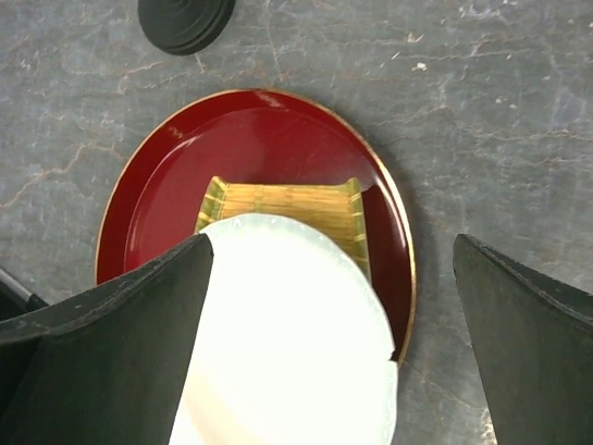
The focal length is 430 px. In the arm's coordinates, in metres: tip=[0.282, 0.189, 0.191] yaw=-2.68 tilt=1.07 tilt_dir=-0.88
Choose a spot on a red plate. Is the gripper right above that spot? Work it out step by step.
Red plate: at (242, 135)
Going straight down, the gripper lands at: (426, 247)
Gap right in the picture ≈ -0.156 m
Gap up in the picture ≈ 0.100 m
Picture right, in the arm's axes = (cos(yaw), sin(yaw)) = (cos(-2.68), sin(-2.68)) = (-0.895, -0.445)
Picture up, in the arm's axes = (-sin(yaw), cos(yaw)) = (0.445, -0.895)
Move = gap right × picture right + gap up × picture up = -0.156 × (-0.895, -0.445) + 0.100 × (0.445, -0.895) = (0.184, -0.020) m
New position = tip + move = (0.282, 0.189) + (0.184, -0.020) = (0.466, 0.169) m
Length of the move = √(0.184² + (-0.020)²) = 0.185 m
Lined up (within 0.02 m)? 0.185 ≥ 0.02, so no
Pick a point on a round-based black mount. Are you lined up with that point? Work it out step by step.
Round-based black mount: at (181, 25)
Going straight down, the gripper lands at: (426, 247)
Gap right in the picture ≈ -0.220 m
Gap up in the picture ≈ 0.213 m
Picture right, in the arm's axes = (cos(yaw), sin(yaw)) = (cos(-2.68), sin(-2.68)) = (-0.895, -0.445)
Picture up, in the arm's axes = (-sin(yaw), cos(yaw)) = (0.445, -0.895)
Move = gap right × picture right + gap up × picture up = -0.220 × (-0.895, -0.445) + 0.213 × (0.445, -0.895) = (0.292, -0.093) m
New position = tip + move = (0.282, 0.189) + (0.292, -0.093) = (0.574, 0.096) m
Length of the move = √(0.292² + (-0.093)²) = 0.306 m
Lined up (within 0.02 m)? 0.306 ≥ 0.02, so no
